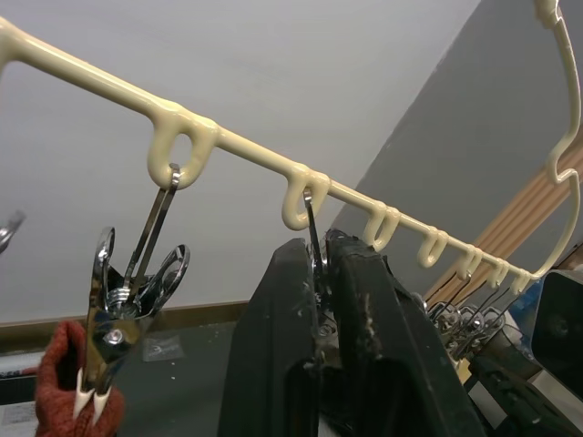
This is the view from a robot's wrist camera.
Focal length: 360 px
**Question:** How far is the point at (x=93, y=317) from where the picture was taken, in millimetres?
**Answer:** about 159 mm

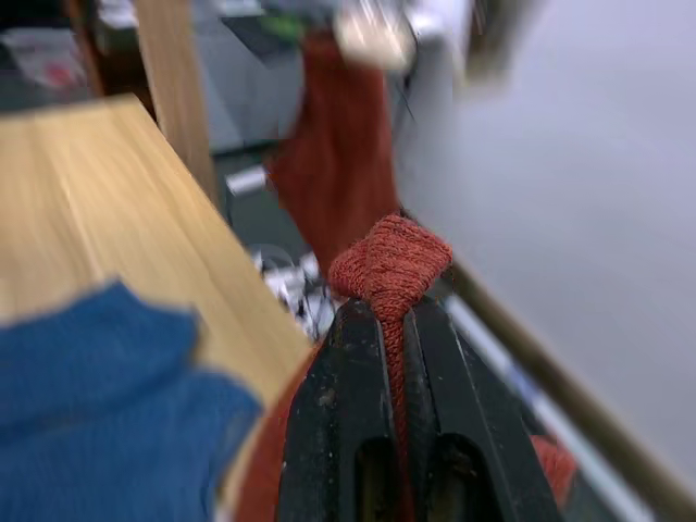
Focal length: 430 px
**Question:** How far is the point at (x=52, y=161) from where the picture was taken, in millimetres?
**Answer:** about 402 mm

